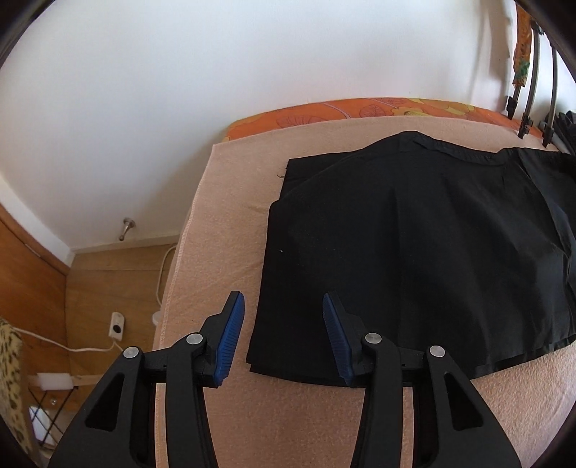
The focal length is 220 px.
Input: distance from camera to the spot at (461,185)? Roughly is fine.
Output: 6 inches
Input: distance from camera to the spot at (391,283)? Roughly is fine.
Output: 5 inches
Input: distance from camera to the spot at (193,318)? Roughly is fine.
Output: 6 inches
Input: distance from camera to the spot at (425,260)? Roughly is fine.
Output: 5 inches
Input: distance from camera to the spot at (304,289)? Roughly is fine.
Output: 5 inches
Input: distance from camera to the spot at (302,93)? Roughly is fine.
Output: 12 inches
